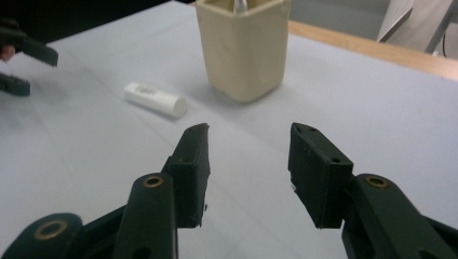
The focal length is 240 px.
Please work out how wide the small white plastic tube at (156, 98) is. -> ~2.5cm
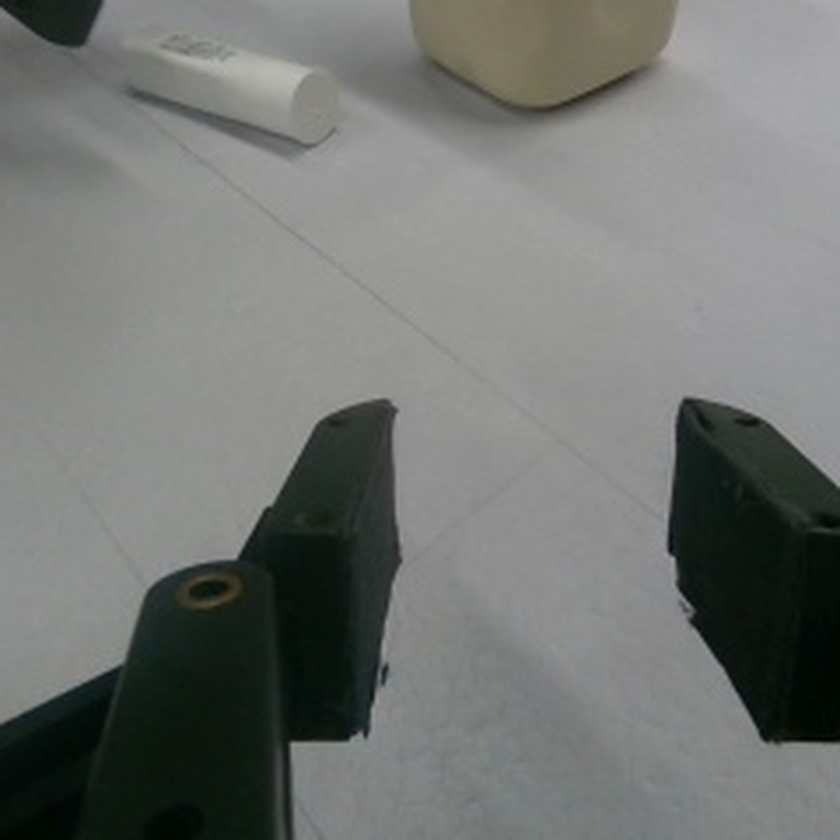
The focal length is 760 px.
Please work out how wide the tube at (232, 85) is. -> ~2.2cm
